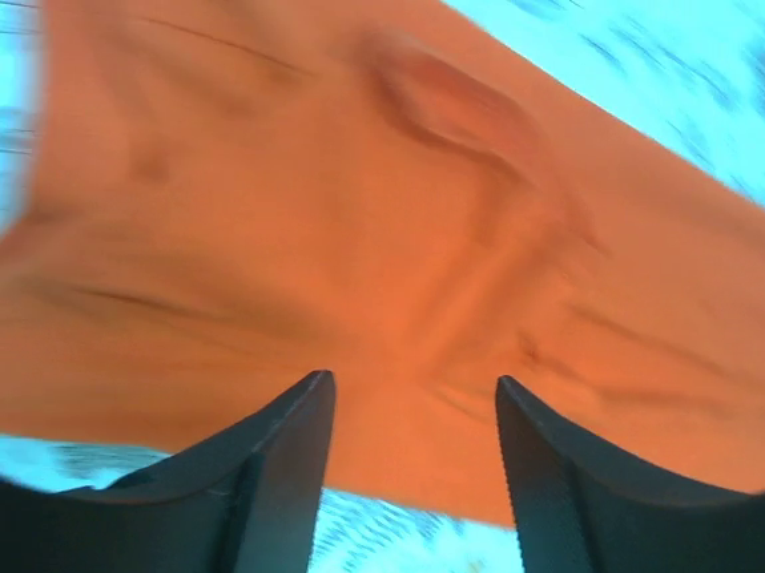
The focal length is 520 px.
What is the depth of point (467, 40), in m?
0.233
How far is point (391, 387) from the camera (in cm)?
24.4
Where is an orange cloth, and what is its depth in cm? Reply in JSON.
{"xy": [282, 189], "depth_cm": 20.9}
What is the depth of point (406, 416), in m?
0.253
